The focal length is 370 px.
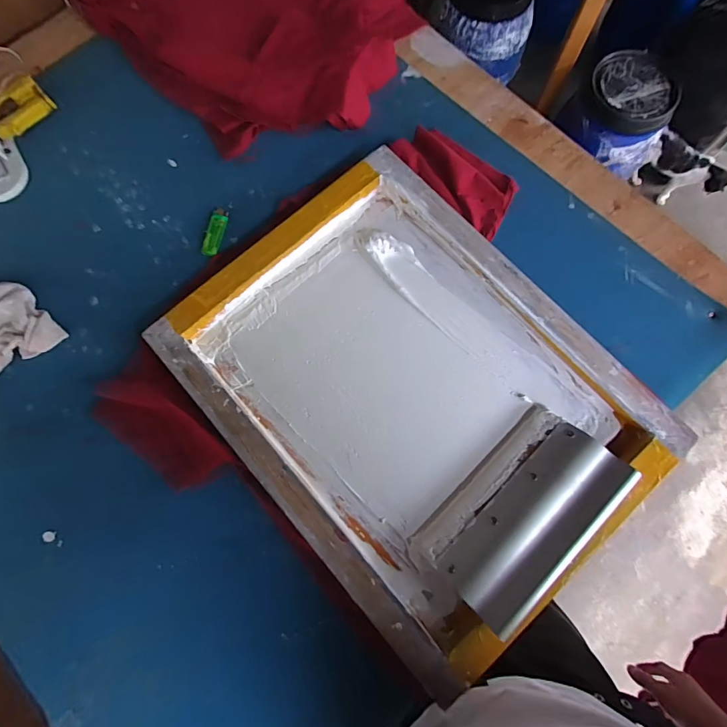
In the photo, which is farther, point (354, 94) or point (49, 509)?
point (354, 94)

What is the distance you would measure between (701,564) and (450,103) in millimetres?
1702

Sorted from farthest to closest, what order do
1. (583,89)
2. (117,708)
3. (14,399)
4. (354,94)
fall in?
(583,89) → (354,94) → (14,399) → (117,708)

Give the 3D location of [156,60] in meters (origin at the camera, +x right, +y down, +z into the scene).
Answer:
(-0.339, -0.495, 0.631)

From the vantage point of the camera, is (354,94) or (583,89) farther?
(583,89)

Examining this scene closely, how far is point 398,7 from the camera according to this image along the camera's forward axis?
2.268 feet

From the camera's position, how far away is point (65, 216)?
62.9cm

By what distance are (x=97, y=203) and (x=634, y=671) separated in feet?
3.757

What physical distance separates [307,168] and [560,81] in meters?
1.115

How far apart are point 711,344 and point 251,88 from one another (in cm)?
81.0

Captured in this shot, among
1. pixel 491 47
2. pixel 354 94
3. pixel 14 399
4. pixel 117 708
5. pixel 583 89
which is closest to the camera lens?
pixel 117 708

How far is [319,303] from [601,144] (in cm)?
119.5

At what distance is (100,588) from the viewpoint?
1.656 feet

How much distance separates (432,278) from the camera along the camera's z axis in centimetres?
55.8

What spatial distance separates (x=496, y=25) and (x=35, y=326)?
156.3 cm

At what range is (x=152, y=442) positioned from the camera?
50.3cm

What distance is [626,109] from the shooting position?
1.116m

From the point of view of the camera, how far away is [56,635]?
0.465 m

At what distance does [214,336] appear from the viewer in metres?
0.555

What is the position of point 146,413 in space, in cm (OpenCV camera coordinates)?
(-29.1, 6.9, 50.3)

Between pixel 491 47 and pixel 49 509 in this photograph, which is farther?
pixel 491 47

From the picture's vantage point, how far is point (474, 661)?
0.418m

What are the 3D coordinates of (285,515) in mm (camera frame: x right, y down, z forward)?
(-98, 194, 465)
